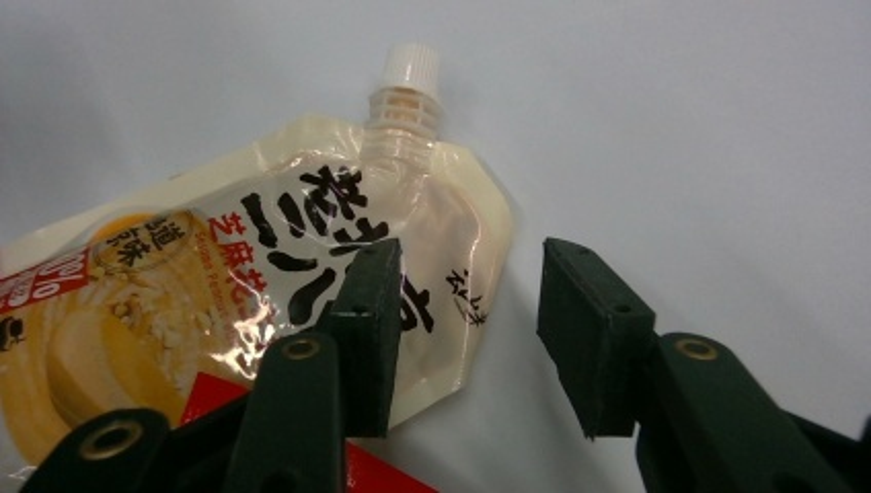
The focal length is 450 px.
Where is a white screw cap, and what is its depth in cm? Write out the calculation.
Position in the image: (411, 60)
Edge pixels: (387, 60), (436, 74)
Apparent size = √((436 - 387)² + (74 - 60)²) = 51 px
Real size ≈ 1.5 cm
Distance from the camera = focal length · real size / apparent size = 450 · 1.5 / 51 = 13.2 cm
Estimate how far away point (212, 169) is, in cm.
14.1
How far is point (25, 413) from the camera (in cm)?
9.2
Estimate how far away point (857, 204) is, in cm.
13.2
